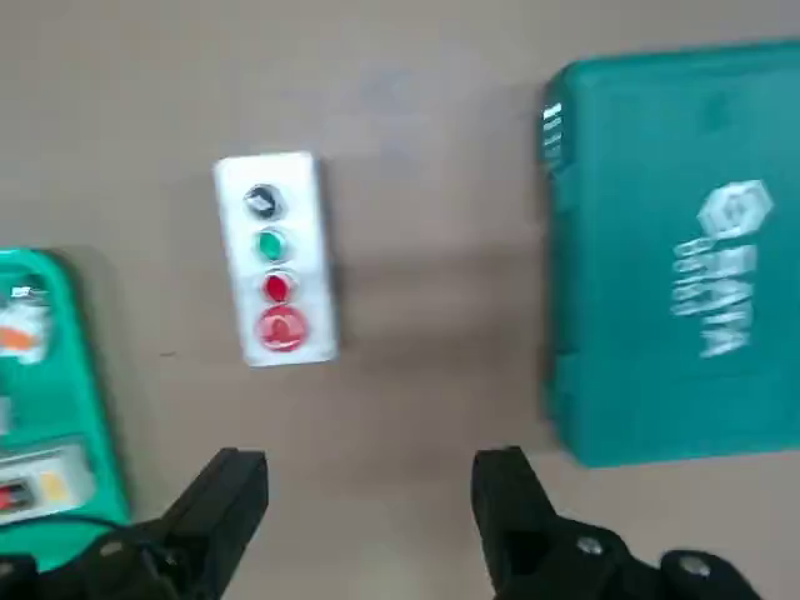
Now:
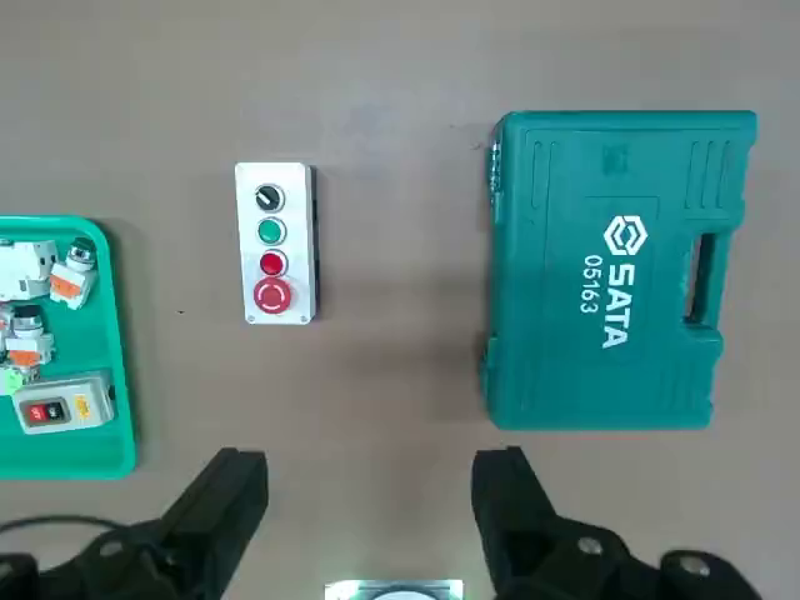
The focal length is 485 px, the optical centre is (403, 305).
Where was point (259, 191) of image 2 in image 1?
[252, 195]
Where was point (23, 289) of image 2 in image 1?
out of view
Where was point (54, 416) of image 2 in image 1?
[17, 503]
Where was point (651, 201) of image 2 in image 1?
[770, 163]
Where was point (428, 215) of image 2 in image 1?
[467, 207]
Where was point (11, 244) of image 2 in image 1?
out of view
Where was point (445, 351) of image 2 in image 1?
[499, 375]
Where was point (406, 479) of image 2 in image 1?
[462, 531]
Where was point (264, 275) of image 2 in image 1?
[266, 305]
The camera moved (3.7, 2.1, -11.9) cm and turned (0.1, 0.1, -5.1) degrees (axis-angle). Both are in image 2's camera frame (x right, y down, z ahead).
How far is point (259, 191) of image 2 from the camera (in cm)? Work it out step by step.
Match in image 1: (252, 195)
Lens distortion: small
With the camera's turn undone = (252, 195) rotated by (-0.1, -0.1, 5.1) degrees = (261, 183)
Disparity in y = 183 − 191 = -8 px, too small to triangulate
Estimated depth ≈ 47.8 cm
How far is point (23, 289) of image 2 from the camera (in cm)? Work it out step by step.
Match in image 1: out of view, so can't triangulate
Estimated depth ≈ 54.7 cm
